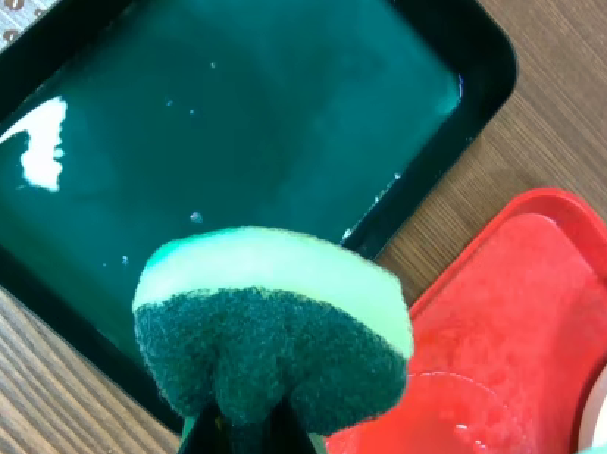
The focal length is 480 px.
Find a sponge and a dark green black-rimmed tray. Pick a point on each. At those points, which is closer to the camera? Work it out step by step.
Sponge: pixel (274, 323), depth ≈ 7.9 cm
Dark green black-rimmed tray: pixel (441, 11), depth ≈ 26.7 cm
Compare the depths: 7.9 < 26.7
Closer: sponge
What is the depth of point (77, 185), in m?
0.241
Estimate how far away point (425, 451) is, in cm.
28.4
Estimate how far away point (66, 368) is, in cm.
24.0
